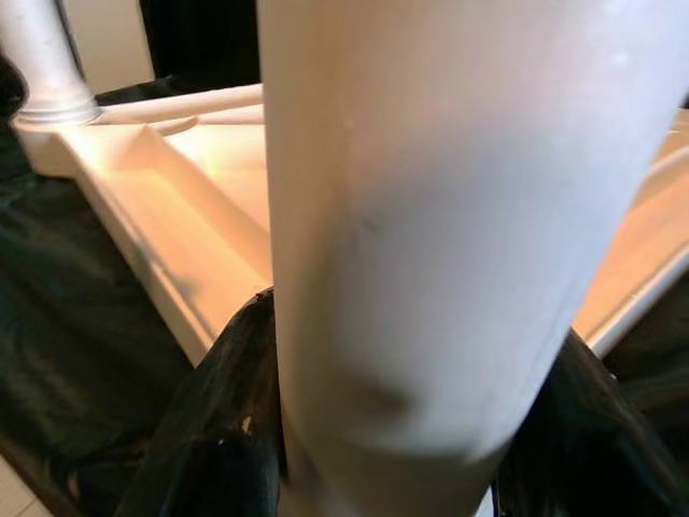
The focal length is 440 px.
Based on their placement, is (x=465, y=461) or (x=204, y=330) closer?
(x=465, y=461)

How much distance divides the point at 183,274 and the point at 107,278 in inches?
1.86

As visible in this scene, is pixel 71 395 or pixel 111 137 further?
pixel 111 137

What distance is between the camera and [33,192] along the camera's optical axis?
0.28 metres

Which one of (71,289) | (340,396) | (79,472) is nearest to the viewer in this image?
(340,396)

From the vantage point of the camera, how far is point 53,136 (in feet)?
0.90

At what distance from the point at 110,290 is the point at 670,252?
0.28 meters

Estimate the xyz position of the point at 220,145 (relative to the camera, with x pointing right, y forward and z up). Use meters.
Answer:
(-0.083, 0.288, 0.070)

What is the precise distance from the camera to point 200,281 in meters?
0.20

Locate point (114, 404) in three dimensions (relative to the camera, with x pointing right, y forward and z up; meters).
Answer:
(-0.083, 0.156, -0.055)

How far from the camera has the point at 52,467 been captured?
0.14m

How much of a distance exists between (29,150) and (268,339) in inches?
11.87

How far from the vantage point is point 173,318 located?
184mm

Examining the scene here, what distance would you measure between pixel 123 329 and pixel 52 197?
0.467 ft

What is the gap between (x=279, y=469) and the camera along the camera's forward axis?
0.07 m

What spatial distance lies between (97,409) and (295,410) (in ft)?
0.41

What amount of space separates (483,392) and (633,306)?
0.17m

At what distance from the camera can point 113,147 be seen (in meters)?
0.28

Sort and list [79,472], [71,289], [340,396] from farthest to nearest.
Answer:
[71,289]
[79,472]
[340,396]

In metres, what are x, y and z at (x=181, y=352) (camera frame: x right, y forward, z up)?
(-0.068, 0.179, -0.042)

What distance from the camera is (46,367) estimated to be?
0.549 ft

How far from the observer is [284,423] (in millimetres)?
65

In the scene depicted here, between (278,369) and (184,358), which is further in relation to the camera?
(184,358)
